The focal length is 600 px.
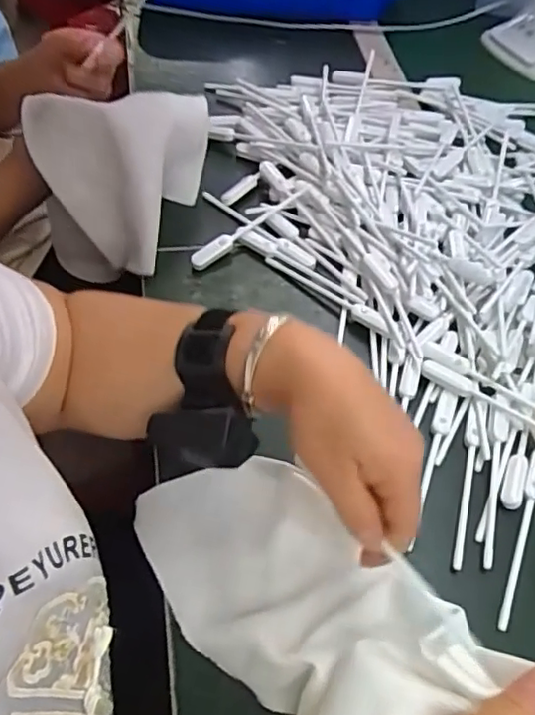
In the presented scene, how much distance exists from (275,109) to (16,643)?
1.925 feet

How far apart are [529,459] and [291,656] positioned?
0.240 m

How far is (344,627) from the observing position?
0.353 metres

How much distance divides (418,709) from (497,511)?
17.2cm

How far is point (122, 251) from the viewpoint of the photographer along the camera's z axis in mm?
578

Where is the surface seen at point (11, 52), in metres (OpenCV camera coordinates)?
(-0.342, -0.406, 0.856)

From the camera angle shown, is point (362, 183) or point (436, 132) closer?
point (362, 183)

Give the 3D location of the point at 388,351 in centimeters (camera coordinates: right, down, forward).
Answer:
(10.2, -0.5, 50.8)

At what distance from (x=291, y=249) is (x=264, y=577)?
1.020 feet

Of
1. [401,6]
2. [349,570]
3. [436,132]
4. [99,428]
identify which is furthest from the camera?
[401,6]

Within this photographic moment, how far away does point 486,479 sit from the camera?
443 millimetres

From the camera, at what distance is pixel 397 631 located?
1.141 ft

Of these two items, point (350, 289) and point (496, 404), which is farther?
point (350, 289)

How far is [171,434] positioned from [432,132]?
50.2 cm

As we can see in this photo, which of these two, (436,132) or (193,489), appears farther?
(436,132)

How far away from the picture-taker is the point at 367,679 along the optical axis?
312 millimetres

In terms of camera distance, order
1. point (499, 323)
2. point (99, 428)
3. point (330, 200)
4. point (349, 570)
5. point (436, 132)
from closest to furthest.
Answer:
point (349, 570) → point (99, 428) → point (499, 323) → point (330, 200) → point (436, 132)

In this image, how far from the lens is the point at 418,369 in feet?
1.605

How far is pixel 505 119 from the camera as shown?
2.404ft

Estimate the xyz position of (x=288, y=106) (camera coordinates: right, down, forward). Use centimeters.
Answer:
(2.4, -27.9, 69.8)

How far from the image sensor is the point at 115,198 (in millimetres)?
557

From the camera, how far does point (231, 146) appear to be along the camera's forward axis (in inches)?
26.86

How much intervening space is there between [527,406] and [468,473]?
0.072 m
